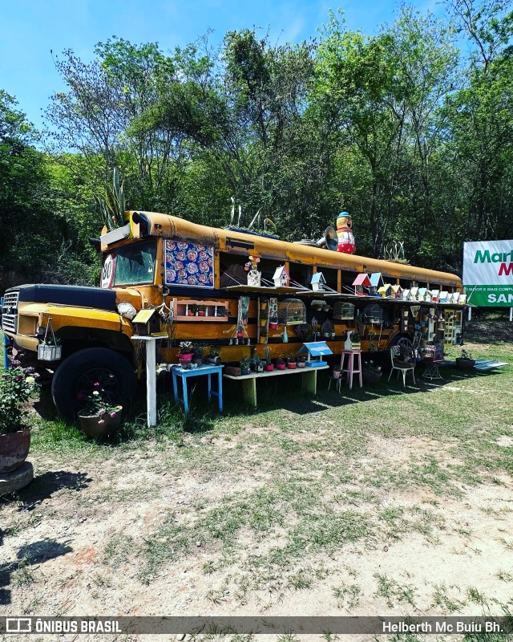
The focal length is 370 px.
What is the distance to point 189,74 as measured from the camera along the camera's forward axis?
17.0 m

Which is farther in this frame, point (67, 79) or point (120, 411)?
point (67, 79)

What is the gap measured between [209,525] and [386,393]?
5969 millimetres

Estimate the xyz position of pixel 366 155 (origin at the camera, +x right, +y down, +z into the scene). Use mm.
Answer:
(5575, -8373, 18812)

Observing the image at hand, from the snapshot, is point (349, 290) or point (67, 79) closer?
point (349, 290)

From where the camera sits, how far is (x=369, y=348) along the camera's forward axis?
9211 millimetres

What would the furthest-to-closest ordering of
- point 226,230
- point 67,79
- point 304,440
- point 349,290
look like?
1. point 67,79
2. point 349,290
3. point 226,230
4. point 304,440

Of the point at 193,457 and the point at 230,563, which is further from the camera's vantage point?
the point at 193,457

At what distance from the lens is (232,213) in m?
8.28

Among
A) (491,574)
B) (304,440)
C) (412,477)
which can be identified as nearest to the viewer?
(491,574)

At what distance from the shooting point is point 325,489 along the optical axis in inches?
147

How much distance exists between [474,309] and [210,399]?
754 inches

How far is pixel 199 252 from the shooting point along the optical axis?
6.01m

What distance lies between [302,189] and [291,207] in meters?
0.92

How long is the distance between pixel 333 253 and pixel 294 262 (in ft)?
4.63

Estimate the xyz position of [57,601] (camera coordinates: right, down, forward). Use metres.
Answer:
(-1.19, 1.67, 2.22)

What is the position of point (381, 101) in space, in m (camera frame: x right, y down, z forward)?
(5.93, -10.37, 17.59)

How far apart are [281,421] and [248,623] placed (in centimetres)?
382

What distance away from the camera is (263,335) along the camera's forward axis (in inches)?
273

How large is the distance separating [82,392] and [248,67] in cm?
1789

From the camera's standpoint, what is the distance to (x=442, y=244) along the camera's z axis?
21344 mm

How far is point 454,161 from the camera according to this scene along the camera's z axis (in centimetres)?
1997

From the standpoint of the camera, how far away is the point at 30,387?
3656 millimetres
